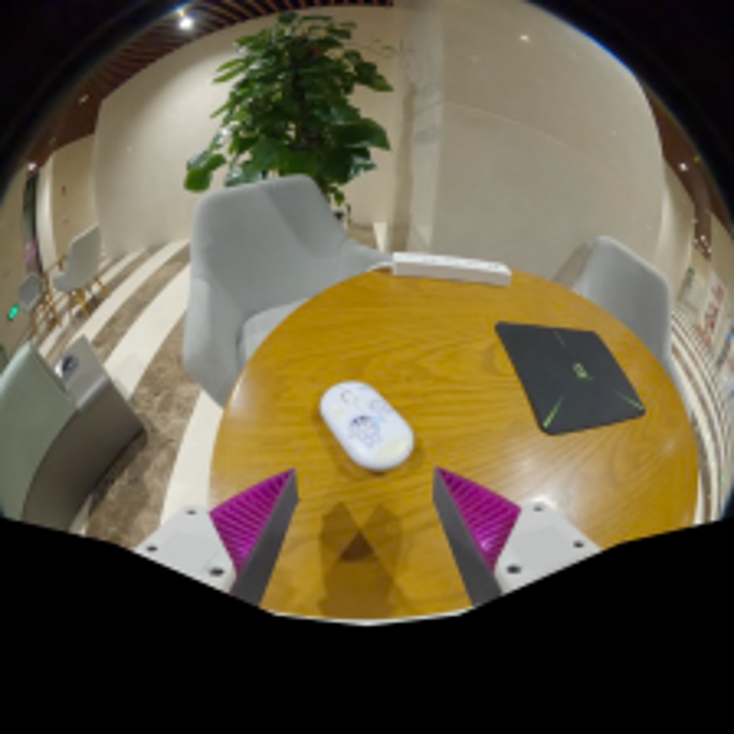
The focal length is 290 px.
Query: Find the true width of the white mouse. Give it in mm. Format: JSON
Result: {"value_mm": 56}
